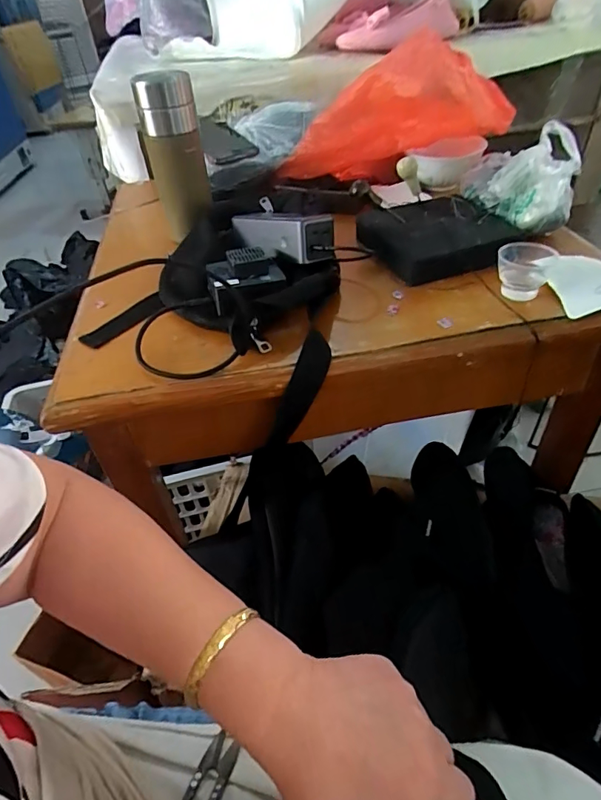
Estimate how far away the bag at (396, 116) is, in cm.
69.2
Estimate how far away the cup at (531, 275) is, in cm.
50.9
